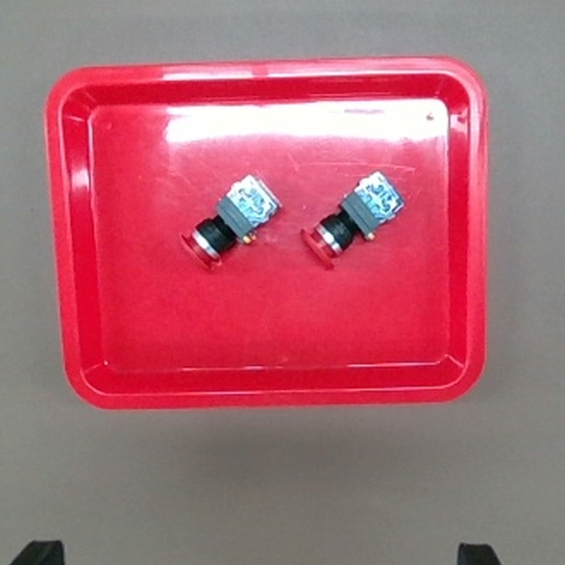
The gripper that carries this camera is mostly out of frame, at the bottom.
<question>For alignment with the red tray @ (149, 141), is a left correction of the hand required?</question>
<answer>Yes</answer>
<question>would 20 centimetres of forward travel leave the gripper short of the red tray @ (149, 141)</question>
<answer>Yes</answer>
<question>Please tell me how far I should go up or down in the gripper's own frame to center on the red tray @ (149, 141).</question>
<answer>16.1 centimetres up</answer>
